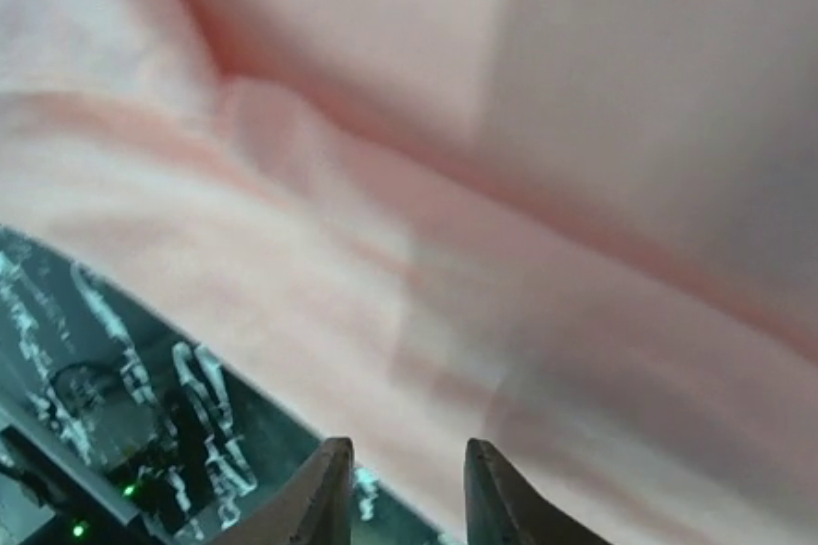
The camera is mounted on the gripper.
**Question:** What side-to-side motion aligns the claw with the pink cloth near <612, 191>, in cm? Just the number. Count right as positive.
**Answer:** +3

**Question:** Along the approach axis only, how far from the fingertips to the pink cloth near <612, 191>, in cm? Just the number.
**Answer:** 1

